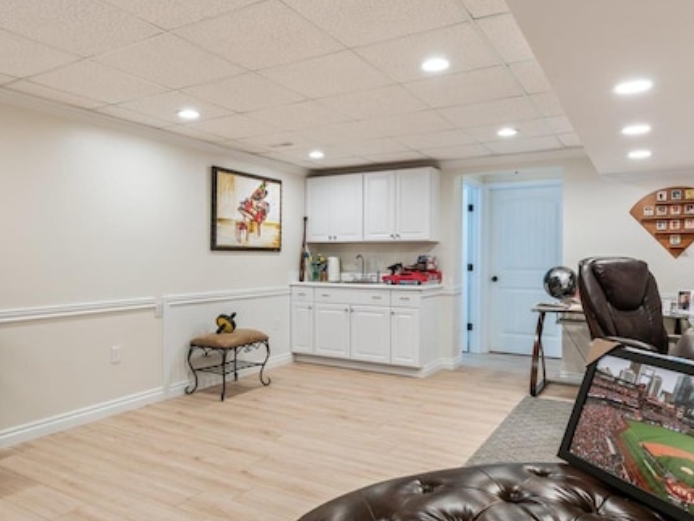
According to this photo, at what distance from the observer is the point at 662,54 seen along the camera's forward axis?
2.12m

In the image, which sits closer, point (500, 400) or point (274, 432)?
point (274, 432)

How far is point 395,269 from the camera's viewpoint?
6.05 meters

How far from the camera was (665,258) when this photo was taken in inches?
200

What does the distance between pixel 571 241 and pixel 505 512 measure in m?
4.57

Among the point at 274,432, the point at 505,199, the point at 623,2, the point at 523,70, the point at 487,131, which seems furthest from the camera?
the point at 505,199

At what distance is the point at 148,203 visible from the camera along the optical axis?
432 centimetres

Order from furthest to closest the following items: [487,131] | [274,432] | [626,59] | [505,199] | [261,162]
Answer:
1. [505,199]
2. [261,162]
3. [487,131]
4. [274,432]
5. [626,59]

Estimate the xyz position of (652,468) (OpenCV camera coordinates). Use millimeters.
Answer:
(766, 524, 1383)

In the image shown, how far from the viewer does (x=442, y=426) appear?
12.8 feet

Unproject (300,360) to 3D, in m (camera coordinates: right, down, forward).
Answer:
(-0.56, 1.16, 6.13)

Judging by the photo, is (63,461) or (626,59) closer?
(626,59)

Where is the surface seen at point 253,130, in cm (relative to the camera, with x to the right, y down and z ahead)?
(-78, -107, 432)

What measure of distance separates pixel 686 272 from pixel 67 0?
525 cm

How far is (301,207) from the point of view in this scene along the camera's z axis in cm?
629

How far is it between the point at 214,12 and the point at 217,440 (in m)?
2.61

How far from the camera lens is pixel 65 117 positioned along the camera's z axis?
3653 millimetres

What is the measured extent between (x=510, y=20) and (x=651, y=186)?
11.4 feet

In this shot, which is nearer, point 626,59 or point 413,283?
point 626,59

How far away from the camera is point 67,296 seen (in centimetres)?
368

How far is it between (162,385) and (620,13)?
4.09 meters

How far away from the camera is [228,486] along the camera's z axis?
281 centimetres

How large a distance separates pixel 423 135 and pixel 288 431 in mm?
2637
